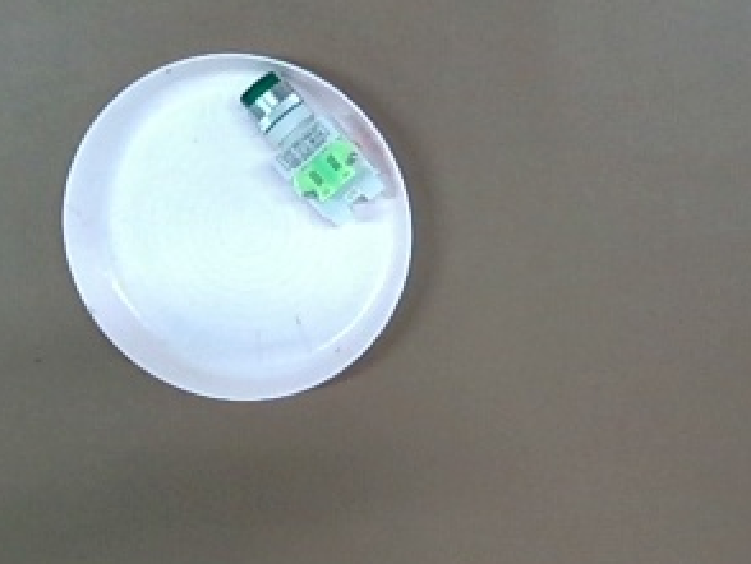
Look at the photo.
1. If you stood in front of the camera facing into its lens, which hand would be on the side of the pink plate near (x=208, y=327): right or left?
right
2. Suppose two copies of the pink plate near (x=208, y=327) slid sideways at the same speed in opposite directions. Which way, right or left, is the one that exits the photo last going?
right
